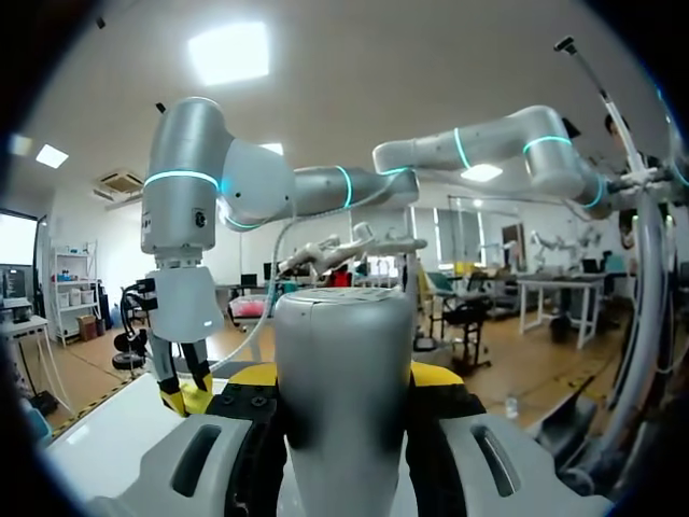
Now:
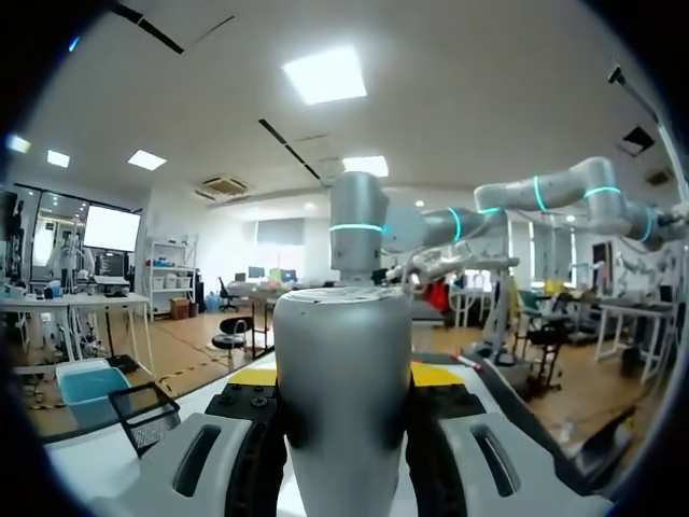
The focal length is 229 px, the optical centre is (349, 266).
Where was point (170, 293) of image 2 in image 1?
[77, 311]
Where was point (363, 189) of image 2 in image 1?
[194, 120]
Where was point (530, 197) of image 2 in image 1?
[449, 152]
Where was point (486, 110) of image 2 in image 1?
[396, 92]
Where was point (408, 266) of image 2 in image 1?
[302, 255]
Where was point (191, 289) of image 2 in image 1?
[95, 303]
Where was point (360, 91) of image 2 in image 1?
[263, 69]
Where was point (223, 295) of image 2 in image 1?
[127, 307]
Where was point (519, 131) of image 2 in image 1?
[429, 116]
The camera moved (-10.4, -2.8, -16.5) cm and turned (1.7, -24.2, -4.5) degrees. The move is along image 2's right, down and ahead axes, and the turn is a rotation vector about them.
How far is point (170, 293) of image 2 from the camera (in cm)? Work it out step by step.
Same point in image 1: (77, 311)
Lens distortion: too large to triangulate
Depth by eye ≈ 358.5 cm
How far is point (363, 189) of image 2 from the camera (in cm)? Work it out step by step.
Same point in image 1: (194, 120)
Lens distortion: too large to triangulate
Depth by eye ≈ 39.4 cm
